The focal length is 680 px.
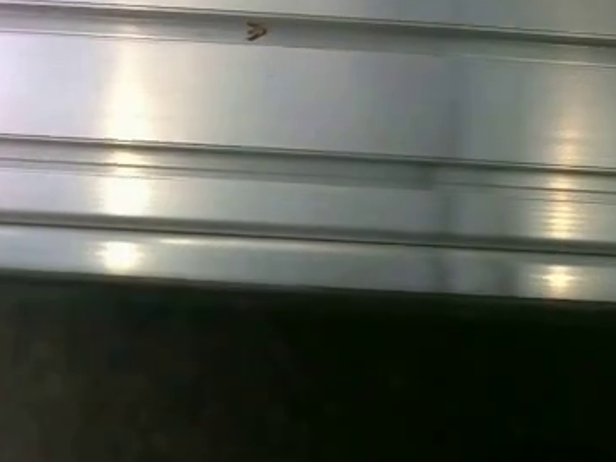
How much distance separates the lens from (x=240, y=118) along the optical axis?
0.204 m

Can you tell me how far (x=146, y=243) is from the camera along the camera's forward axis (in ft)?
0.665

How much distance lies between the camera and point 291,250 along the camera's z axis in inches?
7.98

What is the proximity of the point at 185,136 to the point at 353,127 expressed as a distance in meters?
0.050

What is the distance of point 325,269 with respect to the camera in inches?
7.93

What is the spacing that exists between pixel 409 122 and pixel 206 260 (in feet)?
0.241

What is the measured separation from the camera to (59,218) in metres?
0.203

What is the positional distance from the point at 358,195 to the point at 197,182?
0.048 meters

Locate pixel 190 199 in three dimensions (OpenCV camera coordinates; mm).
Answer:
(-35, -9, 205)

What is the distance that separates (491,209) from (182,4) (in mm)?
110

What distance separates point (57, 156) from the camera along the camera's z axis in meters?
0.205

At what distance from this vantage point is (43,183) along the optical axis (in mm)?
204

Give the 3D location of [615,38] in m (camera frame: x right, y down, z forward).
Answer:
(0.092, -0.057, 0.201)

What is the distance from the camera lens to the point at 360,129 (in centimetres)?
20.4

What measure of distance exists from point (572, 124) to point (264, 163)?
0.094 metres

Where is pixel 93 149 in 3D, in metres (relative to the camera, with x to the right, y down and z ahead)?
(-0.064, -0.024, 0.205)

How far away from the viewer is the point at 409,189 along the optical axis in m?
0.205
